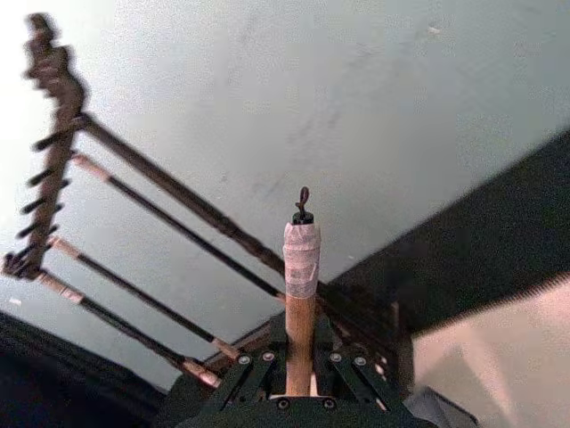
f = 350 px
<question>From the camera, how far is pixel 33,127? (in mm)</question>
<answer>That's 494 millimeters.</answer>
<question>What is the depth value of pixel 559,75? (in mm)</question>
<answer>I'd say 298 millimeters.</answer>
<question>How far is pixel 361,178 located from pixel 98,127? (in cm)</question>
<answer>Estimated: 28.0 centimeters.</answer>
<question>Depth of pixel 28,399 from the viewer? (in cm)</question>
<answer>It's roughly 89.2 centimeters from the lens.</answer>
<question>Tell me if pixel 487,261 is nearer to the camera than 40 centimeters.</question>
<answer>yes</answer>
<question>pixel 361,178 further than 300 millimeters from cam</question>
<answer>yes</answer>
